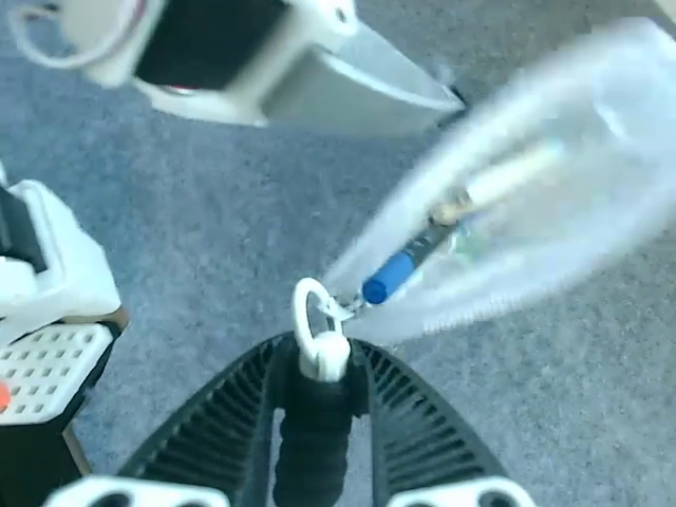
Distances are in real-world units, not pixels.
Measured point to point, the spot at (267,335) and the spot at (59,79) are 22.2 centimetres apart.
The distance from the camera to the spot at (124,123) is 31.8 centimetres.
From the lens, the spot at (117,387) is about 27.0 centimetres away.
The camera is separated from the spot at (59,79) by 32.0 centimetres.
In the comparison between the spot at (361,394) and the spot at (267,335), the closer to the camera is the spot at (361,394).
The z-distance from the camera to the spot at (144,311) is 28.4 centimetres.
